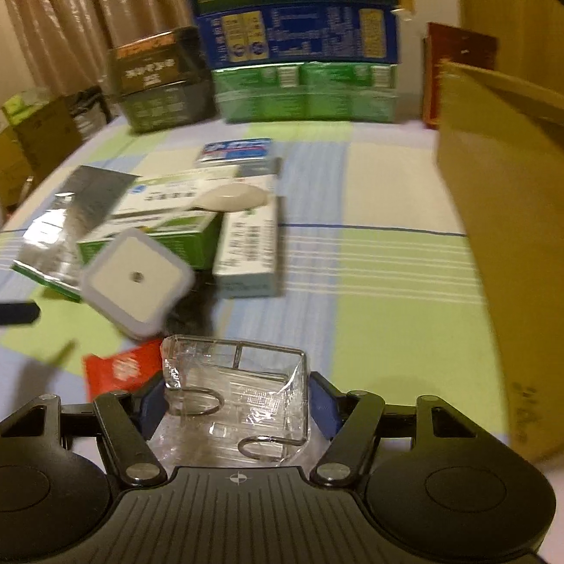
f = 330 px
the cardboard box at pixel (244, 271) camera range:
213 mm
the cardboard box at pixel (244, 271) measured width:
42 mm
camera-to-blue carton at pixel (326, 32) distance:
305 mm
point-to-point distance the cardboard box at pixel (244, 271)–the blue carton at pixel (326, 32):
361 mm
